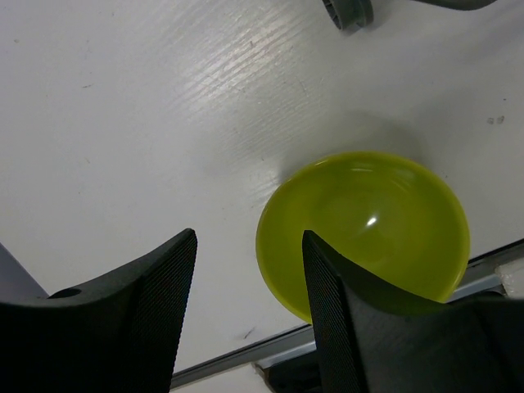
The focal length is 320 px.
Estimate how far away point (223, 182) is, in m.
0.234
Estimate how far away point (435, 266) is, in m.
0.181
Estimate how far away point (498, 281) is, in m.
0.223
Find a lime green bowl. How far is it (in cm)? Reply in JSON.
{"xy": [382, 210], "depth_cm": 20.8}
